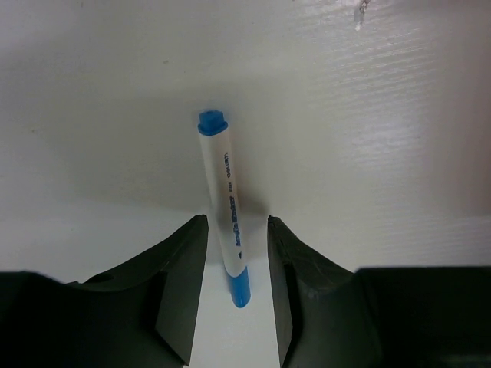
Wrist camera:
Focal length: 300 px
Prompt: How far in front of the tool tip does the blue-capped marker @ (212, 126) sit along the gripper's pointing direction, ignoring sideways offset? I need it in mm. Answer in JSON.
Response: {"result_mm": 17}

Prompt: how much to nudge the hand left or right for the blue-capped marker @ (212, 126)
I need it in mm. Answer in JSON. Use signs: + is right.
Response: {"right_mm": -8}

